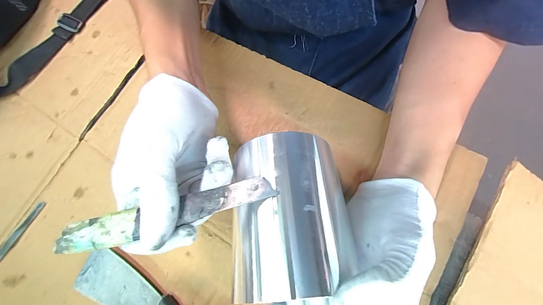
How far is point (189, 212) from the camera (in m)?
0.157
